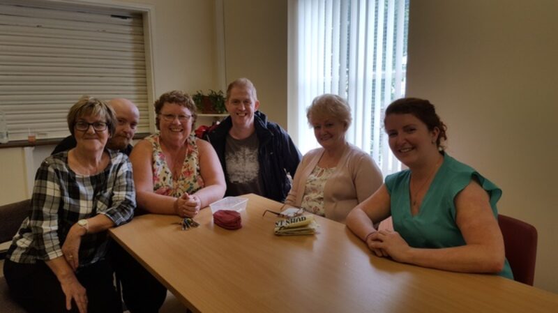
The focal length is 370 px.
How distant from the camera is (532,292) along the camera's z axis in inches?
39.7

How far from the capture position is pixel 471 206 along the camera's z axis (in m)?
1.19

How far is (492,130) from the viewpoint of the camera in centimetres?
208

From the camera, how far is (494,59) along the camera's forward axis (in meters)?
2.03

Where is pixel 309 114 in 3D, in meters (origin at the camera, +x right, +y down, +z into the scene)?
(0.17, -0.23, 2.03)

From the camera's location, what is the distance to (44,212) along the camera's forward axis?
1.49 meters

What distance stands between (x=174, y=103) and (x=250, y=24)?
7.64 ft

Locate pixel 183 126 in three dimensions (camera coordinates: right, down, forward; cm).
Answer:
(-51, -16, 197)

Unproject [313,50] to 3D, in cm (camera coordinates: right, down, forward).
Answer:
(32, -98, 341)

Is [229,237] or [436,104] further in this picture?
[436,104]

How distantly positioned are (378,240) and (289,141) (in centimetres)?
131

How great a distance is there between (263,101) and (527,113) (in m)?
2.52

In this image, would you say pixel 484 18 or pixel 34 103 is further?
pixel 34 103

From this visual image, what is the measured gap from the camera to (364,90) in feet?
9.52

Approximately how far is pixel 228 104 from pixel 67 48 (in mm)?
2283

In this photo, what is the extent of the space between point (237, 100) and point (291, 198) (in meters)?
0.74

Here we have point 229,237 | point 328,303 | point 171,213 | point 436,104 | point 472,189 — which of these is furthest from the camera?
point 436,104

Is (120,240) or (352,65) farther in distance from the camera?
(352,65)

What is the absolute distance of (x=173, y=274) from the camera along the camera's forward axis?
1173 millimetres

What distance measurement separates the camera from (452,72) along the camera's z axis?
2.24 metres

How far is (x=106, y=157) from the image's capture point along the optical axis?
1.72 meters

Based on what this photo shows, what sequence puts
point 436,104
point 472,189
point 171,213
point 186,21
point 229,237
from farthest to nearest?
1. point 186,21
2. point 436,104
3. point 171,213
4. point 229,237
5. point 472,189

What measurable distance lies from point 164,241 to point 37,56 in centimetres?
306
